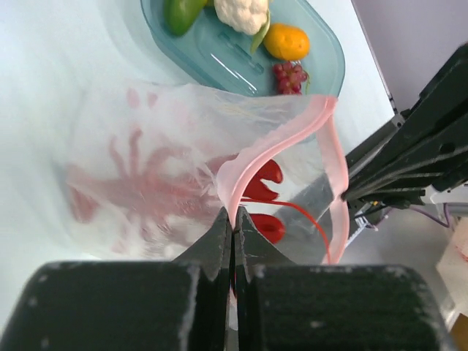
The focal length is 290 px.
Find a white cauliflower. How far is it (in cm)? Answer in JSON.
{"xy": [246, 14], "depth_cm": 44.8}
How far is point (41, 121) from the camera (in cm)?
37.0
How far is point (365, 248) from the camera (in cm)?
66.5
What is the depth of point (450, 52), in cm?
66.4
